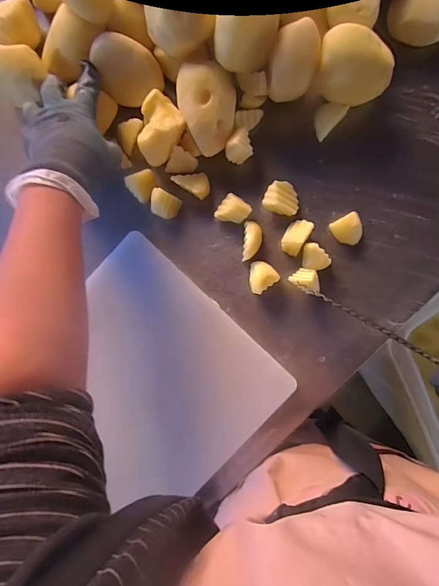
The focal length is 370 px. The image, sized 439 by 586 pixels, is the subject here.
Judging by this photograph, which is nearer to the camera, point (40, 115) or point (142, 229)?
point (40, 115)

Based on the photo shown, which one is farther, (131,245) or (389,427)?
(389,427)

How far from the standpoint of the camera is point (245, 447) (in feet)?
1.35

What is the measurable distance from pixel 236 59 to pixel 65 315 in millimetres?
292

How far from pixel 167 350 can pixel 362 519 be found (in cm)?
25.4

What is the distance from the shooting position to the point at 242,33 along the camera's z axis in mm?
349

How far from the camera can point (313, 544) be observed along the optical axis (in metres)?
0.19

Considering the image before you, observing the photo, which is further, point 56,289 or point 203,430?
point 203,430

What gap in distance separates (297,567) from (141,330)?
276mm

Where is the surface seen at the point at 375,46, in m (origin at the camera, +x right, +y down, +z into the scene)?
(0.151, -0.239, 0.356)

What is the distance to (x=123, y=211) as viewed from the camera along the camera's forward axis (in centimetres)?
42.6

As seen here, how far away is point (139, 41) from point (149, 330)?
31.1cm

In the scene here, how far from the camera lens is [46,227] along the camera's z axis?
0.927 ft

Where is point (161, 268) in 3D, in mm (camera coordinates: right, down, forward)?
(-64, -27, 409)

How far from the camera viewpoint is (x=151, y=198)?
1.339 feet

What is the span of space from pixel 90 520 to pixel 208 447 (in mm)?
240

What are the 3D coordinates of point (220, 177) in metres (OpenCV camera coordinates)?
(0.002, -0.134, 0.426)

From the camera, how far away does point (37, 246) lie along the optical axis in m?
0.27

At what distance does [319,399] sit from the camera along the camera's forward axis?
1.363 ft

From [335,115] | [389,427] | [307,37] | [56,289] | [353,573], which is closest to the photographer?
[353,573]

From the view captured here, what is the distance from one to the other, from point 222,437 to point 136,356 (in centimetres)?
13.2

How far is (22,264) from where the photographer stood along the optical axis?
26.3 centimetres

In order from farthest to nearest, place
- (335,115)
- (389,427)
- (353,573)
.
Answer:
(389,427) → (335,115) → (353,573)
